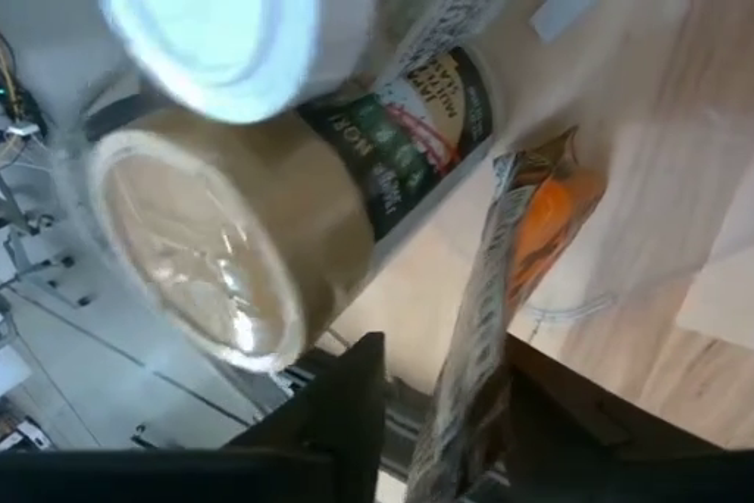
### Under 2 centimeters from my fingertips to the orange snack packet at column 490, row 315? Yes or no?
No.

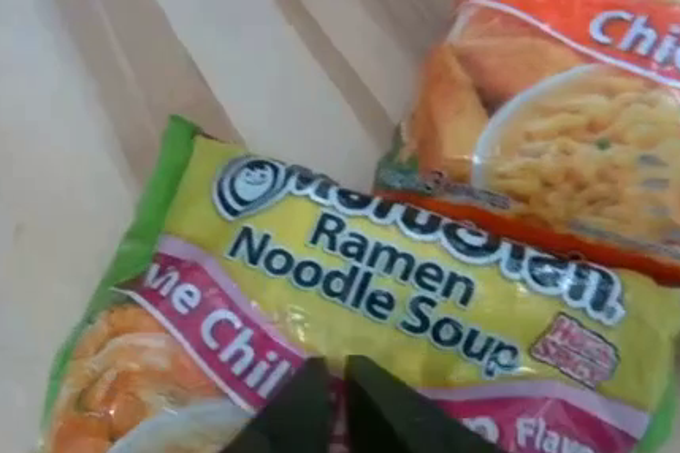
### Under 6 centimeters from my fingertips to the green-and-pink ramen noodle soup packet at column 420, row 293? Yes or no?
Yes.

